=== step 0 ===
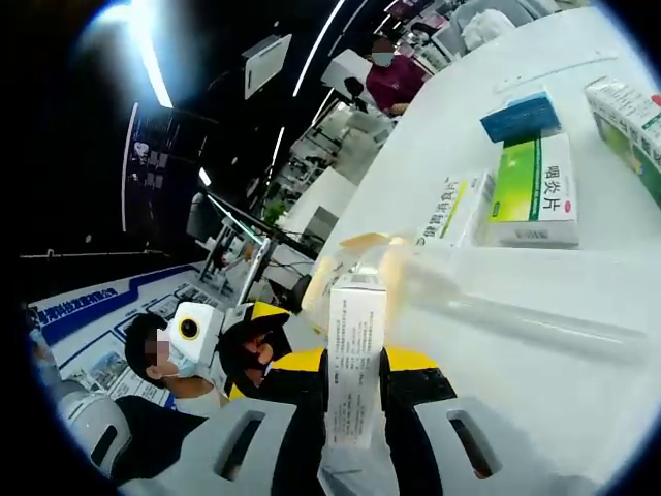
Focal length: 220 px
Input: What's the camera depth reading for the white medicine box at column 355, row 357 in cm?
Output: 10.4 centimeters.
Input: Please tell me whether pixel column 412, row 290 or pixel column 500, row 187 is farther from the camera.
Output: Pixel column 412, row 290.
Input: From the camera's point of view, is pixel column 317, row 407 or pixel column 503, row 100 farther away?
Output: Pixel column 503, row 100.
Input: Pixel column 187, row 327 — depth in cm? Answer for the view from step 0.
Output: 19.0 centimeters.
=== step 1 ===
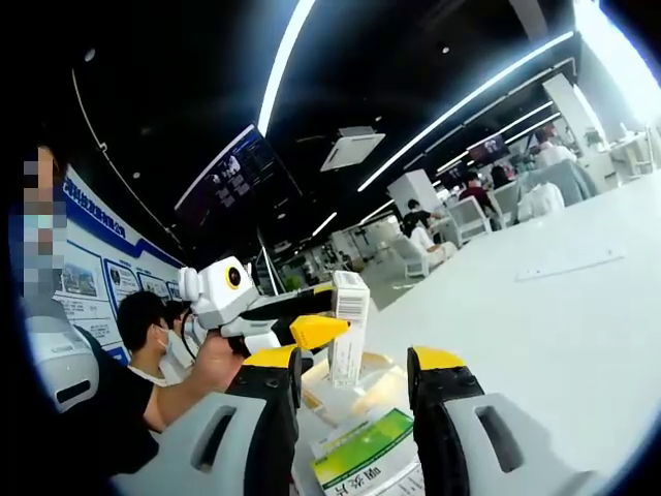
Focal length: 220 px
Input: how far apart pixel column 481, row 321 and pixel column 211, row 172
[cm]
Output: 100.6 centimeters.
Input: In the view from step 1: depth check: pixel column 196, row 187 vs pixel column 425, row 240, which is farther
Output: Pixel column 425, row 240.
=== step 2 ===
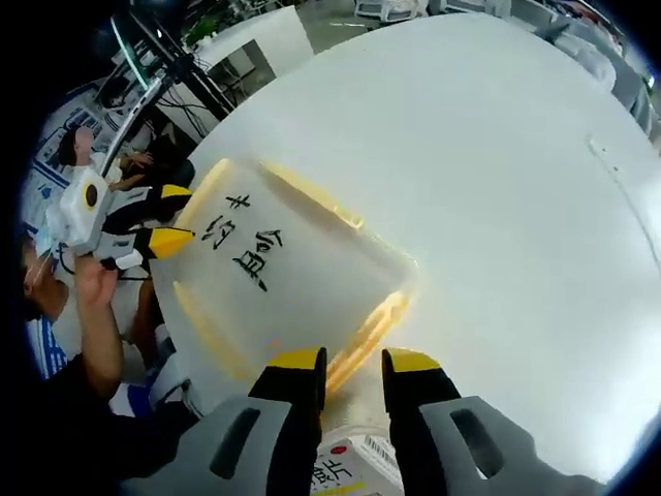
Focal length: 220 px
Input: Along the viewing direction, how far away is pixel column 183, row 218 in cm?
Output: 20.2 centimeters.
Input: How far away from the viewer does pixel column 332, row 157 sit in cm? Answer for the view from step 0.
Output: 490.9 centimeters.
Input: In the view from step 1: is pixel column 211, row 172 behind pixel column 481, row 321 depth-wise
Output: Yes.
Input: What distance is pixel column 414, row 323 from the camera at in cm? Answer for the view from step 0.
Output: 20.2 centimeters.
